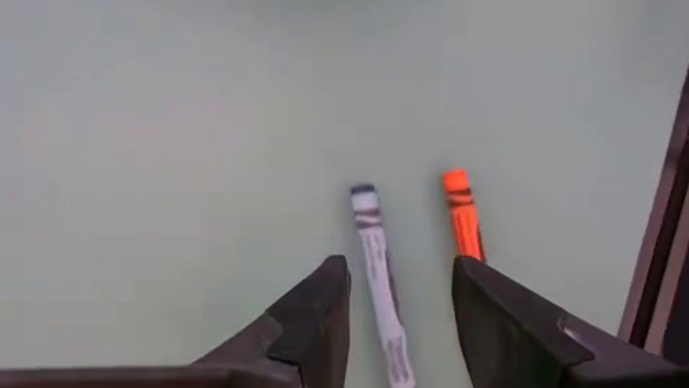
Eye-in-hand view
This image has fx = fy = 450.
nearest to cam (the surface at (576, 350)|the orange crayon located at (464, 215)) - The surface at (576, 350).
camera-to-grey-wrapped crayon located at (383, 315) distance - 16.0 centimetres.
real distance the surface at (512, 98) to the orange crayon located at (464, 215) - 5.6 centimetres.
